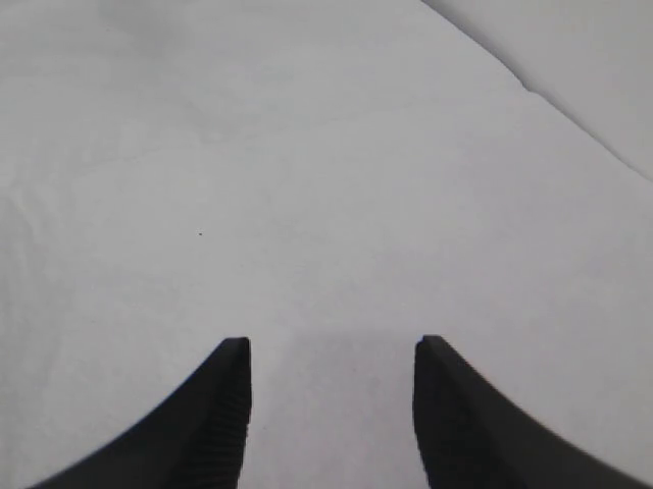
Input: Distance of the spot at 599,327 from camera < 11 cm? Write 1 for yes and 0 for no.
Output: 0
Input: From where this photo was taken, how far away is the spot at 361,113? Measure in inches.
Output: 14.2 in
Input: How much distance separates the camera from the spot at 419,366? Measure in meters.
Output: 0.104 m
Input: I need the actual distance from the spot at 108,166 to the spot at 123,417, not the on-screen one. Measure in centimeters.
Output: 15.5 cm
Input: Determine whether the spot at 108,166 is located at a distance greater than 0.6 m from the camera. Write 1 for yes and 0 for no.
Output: 0
